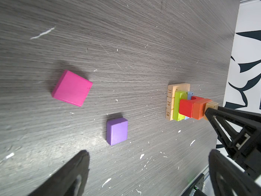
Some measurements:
1. Is the purple cube at pixel [117, 131] right of the gripper or left of it?
Left
2. How far off are the gripper fingertips from the magenta cube at pixel [71, 88] in metres?
~0.103m
3. Depth reading at the purple cube at pixel [117, 131] in metres?
~0.183m
